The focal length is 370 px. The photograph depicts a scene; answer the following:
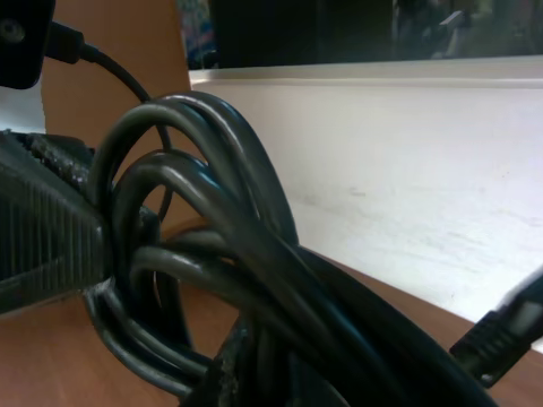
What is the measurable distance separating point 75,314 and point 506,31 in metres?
0.87

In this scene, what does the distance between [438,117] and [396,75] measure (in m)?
0.09

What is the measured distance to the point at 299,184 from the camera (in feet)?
2.58

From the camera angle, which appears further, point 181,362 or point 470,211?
point 470,211

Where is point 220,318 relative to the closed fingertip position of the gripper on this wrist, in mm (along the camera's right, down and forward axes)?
(-93, 173, 569)

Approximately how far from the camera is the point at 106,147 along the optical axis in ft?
0.32

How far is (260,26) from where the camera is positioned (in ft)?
2.80

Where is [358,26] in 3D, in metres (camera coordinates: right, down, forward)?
(0.161, -0.329, 0.678)

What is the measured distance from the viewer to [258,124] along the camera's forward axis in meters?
0.82

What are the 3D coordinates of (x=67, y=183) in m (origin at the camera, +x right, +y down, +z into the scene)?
(-0.060, -0.006, 0.107)

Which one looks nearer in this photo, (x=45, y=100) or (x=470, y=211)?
(x=470, y=211)

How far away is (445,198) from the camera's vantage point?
542 mm

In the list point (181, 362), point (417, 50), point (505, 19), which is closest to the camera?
point (181, 362)

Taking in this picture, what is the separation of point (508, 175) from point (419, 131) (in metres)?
0.13

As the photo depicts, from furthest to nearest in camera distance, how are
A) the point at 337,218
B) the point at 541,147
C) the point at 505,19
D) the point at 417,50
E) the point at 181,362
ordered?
the point at 337,218
the point at 417,50
the point at 505,19
the point at 541,147
the point at 181,362

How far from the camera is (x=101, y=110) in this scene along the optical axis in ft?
2.71

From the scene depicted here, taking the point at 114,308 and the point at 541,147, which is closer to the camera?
the point at 114,308

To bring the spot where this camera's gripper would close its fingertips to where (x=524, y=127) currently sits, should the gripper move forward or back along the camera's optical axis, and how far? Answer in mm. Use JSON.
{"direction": "forward", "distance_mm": 337}

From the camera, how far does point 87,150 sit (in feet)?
0.47

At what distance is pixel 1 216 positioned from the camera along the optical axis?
0.10 metres

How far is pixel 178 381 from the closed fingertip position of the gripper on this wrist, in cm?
3.0

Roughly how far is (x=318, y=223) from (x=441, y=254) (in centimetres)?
26.6

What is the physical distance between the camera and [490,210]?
497 mm

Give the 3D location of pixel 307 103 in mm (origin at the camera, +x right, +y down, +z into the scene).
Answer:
(67, -186, 683)

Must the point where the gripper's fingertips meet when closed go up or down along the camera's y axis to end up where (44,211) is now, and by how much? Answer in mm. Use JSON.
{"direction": "up", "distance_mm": 32}

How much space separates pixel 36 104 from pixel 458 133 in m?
0.49

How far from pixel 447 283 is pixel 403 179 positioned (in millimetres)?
184
